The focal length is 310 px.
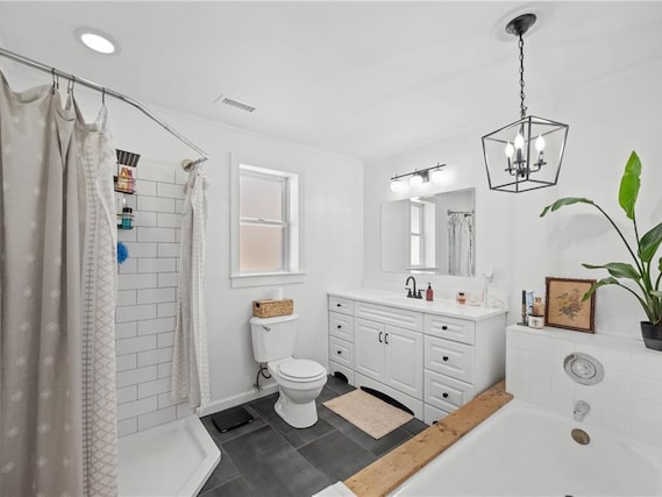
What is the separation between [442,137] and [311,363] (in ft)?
7.94

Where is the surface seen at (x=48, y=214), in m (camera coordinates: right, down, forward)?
(-0.89, -0.11, 0.93)

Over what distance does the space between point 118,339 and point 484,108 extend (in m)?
3.19

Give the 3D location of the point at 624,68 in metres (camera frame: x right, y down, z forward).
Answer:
(1.83, -1.13, 2.03)

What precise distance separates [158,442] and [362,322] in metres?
1.88

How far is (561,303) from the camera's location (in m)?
2.25

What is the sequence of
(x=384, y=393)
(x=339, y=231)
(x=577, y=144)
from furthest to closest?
(x=339, y=231) > (x=384, y=393) > (x=577, y=144)

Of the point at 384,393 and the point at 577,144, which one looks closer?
the point at 577,144

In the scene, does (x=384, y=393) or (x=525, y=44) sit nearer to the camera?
(x=525, y=44)

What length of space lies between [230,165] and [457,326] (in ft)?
7.51

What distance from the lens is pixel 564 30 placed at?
1.64m

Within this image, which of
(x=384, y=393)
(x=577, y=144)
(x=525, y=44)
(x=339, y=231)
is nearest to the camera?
(x=525, y=44)

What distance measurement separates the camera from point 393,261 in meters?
3.47

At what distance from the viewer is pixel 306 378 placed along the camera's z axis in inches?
91.6

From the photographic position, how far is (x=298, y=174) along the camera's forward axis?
3216 millimetres

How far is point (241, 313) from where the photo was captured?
2764 mm

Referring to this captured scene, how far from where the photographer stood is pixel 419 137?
122 inches

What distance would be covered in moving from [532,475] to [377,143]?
2.85 meters

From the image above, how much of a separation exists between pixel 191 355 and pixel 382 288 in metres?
2.14

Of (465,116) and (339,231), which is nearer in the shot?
(465,116)

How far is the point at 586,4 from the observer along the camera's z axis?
1.48 meters

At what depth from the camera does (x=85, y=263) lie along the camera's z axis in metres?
1.07

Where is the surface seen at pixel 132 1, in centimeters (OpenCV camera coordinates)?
(-91, -112, 137)
